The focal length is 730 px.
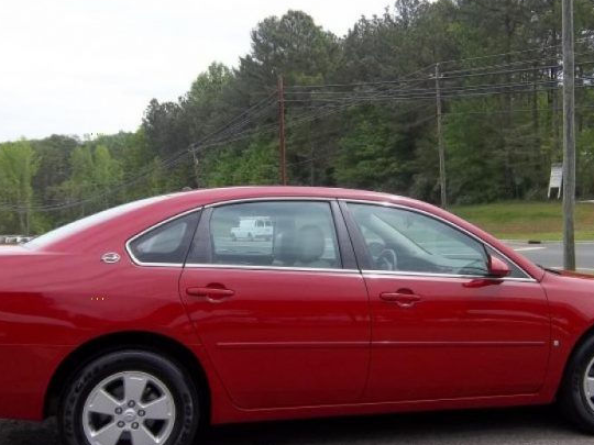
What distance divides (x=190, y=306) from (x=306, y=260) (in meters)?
0.70

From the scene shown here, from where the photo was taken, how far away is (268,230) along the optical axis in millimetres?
4078

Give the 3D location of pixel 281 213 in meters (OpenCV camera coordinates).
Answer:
(-0.09, -0.05, 4.14)

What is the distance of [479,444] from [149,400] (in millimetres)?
1886

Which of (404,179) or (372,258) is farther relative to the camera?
(404,179)

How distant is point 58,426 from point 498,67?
54343 mm

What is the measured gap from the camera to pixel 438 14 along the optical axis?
6226 cm

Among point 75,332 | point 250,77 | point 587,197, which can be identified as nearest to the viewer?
point 75,332

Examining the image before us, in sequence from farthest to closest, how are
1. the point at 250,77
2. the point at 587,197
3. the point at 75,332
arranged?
the point at 250,77 → the point at 587,197 → the point at 75,332

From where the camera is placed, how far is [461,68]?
192ft

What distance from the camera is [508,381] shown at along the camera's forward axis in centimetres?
418

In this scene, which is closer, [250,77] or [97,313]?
[97,313]

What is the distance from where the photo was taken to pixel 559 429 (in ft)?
14.4

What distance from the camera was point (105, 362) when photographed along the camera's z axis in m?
3.65

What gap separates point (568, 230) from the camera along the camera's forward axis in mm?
14856

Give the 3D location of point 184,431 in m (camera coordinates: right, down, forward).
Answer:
(-0.58, 1.07, 3.73)

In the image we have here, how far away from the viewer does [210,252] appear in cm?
394

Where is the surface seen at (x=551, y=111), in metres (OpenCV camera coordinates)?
(19.48, -8.49, 55.73)

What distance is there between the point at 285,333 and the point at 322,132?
2606 inches

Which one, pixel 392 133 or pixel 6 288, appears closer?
pixel 6 288

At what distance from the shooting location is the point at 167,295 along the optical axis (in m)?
3.75

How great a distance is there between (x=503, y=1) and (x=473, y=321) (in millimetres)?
56647

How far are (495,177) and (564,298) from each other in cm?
6006
